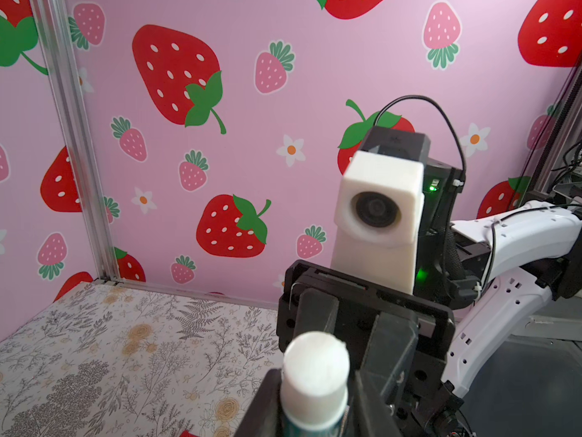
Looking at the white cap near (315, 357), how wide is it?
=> 16 mm
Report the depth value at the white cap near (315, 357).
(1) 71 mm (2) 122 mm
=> 1
